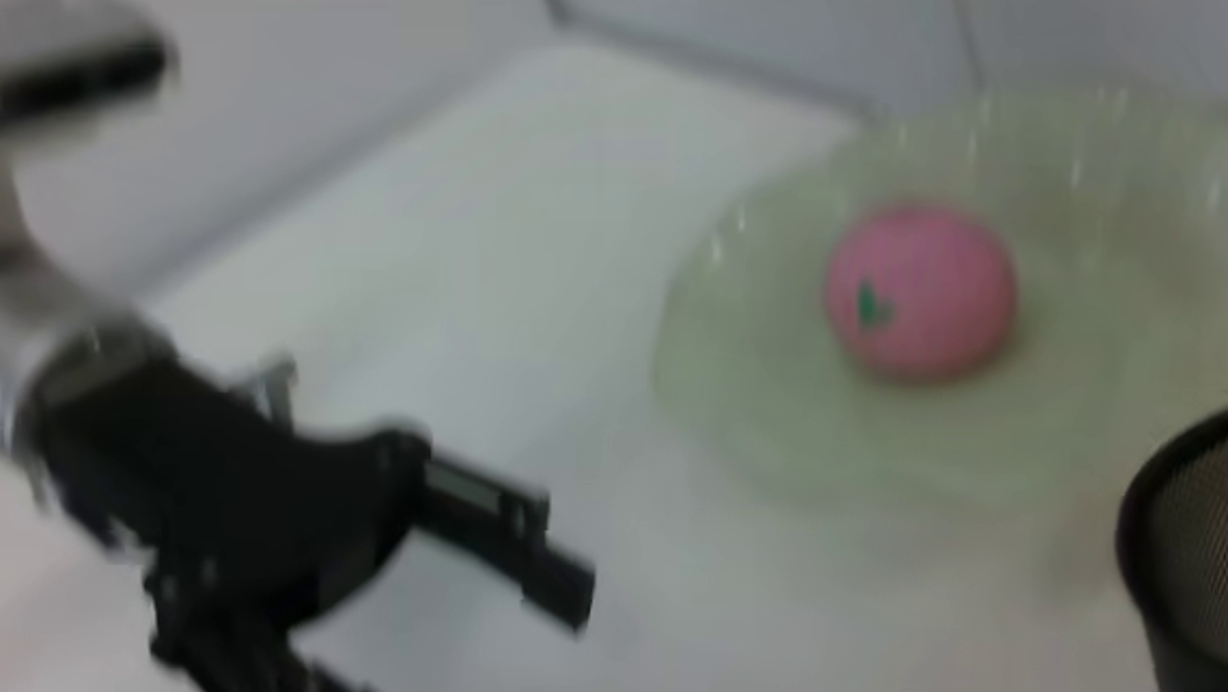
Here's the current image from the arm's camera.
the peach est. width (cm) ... 6.7
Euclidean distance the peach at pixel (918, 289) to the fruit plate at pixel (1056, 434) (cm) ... 6.6
